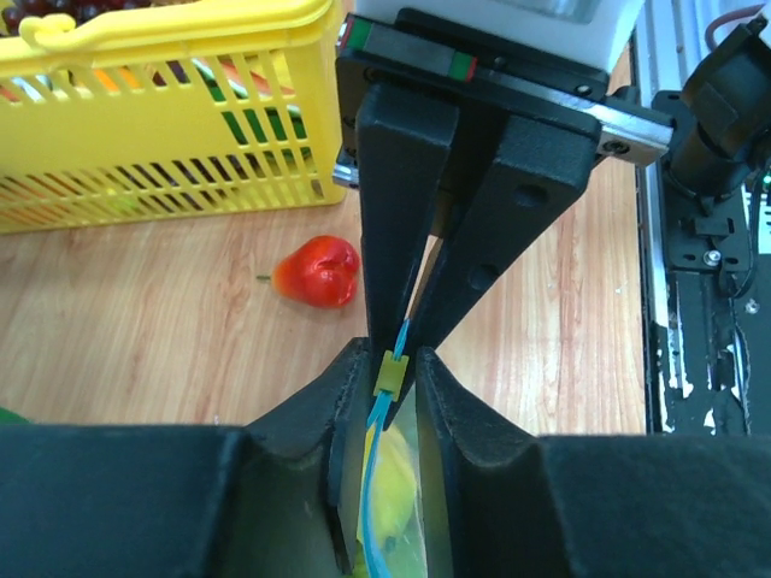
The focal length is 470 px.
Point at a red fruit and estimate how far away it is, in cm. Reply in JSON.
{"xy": [317, 276], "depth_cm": 38.3}
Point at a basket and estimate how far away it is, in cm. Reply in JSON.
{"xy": [183, 108], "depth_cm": 30.8}
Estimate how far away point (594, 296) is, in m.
0.415
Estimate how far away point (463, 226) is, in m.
0.120
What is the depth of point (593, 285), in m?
0.419
